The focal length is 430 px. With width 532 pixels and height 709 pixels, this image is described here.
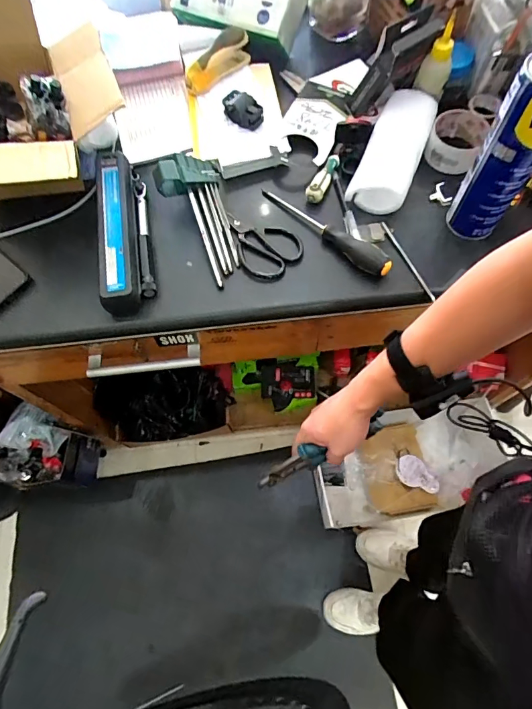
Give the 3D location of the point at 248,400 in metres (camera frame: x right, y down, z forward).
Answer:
(-0.051, 0.138, 1.286)

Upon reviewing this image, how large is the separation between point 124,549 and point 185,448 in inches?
13.03

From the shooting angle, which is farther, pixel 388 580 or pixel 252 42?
pixel 388 580

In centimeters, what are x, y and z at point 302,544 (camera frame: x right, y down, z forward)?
(10.3, 53.5, 120.9)

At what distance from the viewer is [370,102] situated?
66.7 centimetres

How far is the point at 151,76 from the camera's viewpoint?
0.730 m

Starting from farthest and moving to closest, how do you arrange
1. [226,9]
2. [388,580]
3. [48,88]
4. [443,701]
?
[388,580], [226,9], [48,88], [443,701]

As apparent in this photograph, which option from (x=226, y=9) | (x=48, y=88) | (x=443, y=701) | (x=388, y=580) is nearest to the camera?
(x=443, y=701)

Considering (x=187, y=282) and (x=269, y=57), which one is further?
(x=269, y=57)

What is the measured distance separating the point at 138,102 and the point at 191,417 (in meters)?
0.731

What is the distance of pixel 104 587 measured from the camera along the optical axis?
1.210 m

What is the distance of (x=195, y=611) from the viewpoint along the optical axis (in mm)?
1211

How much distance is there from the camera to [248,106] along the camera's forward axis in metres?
0.640

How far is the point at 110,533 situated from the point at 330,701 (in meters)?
0.775

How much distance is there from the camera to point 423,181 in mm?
638

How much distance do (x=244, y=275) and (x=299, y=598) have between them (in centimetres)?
98.6

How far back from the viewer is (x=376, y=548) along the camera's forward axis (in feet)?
3.941

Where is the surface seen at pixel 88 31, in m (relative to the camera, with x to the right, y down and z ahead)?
(-0.267, -0.484, 0.644)

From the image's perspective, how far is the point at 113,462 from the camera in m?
1.349

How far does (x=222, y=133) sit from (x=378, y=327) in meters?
0.403

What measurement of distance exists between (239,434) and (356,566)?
0.503 m

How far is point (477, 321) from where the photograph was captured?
39.9 cm

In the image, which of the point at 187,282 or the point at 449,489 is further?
the point at 449,489
